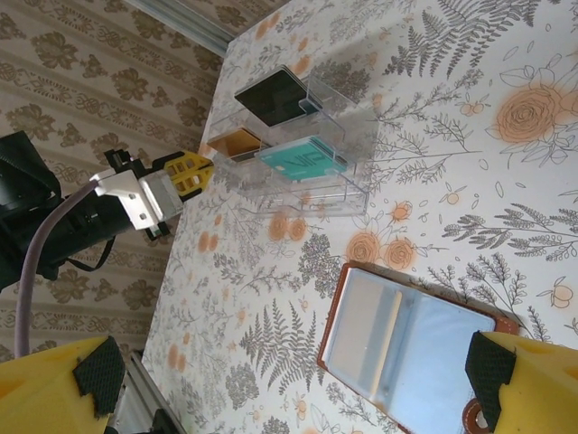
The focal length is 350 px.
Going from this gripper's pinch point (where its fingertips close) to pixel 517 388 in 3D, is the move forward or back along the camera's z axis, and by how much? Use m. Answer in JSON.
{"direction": "back", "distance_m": 0.018}

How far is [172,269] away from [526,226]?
2.018 feet

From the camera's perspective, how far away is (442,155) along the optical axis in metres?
0.298

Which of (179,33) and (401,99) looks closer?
(401,99)

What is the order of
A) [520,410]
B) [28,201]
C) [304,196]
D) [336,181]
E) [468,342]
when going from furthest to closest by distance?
[304,196] → [336,181] → [28,201] → [468,342] → [520,410]

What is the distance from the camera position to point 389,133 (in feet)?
1.148

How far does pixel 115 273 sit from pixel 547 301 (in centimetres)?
74.3

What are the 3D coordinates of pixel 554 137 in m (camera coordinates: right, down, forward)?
(0.178, -0.053, 0.236)

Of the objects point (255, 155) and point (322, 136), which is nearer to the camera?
point (322, 136)

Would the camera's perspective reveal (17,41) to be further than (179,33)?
No

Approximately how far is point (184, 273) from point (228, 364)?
0.235m

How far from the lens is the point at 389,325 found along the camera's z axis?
284 mm

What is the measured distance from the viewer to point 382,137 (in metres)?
0.356

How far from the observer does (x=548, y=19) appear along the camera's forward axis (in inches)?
10.14

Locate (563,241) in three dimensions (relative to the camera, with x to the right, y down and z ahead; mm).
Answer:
(170, 16, 218)

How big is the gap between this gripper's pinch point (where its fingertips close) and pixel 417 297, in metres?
0.204

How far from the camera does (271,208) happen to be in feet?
1.576

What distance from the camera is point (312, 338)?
0.363 m

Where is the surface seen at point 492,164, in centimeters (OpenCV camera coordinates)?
(15.1, -4.0, 26.4)

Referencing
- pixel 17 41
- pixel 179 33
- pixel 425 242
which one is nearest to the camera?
pixel 425 242

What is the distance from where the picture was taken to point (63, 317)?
68.3 cm

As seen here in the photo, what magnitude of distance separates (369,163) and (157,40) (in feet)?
2.052

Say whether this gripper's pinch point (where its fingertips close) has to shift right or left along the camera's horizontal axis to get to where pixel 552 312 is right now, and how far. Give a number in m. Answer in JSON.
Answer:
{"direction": "right", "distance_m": 0.158}

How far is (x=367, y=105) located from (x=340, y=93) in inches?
2.02

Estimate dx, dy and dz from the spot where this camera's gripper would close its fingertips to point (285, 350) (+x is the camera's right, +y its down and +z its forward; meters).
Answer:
(-0.008, 0.112, 0.296)

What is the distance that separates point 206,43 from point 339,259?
66.2 cm

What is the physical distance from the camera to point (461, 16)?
318 mm
